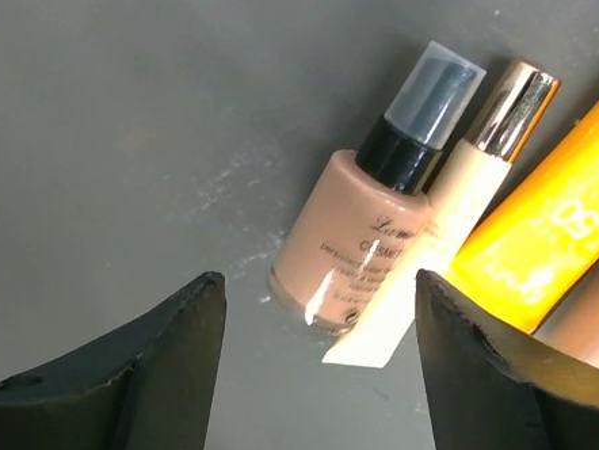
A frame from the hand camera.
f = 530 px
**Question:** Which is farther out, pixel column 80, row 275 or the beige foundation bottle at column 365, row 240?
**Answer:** Pixel column 80, row 275

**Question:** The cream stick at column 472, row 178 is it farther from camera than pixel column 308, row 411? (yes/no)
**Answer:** No

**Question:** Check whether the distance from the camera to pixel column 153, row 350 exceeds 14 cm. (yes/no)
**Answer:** No

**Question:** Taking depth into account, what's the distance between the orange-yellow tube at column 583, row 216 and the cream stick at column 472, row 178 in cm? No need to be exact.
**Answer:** 4 cm

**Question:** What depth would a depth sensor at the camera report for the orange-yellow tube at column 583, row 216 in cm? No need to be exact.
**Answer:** 17 cm

